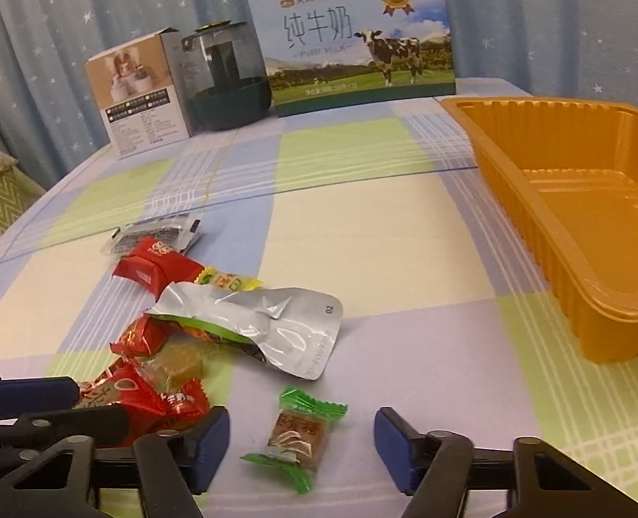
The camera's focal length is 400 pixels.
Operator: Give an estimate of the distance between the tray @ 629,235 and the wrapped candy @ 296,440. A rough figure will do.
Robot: Roughly 0.27 m
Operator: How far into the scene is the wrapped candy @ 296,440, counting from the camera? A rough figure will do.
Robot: Roughly 0.15 m
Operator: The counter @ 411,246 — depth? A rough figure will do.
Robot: Roughly 0.27 m
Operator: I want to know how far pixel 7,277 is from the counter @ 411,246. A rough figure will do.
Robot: Roughly 0.42 m
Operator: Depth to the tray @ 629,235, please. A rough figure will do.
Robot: Roughly 0.24 m
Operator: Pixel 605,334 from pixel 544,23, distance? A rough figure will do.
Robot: Roughly 0.71 m
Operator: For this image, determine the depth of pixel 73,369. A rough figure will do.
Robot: Roughly 0.23 m
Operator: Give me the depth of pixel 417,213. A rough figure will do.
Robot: Roughly 0.30 m
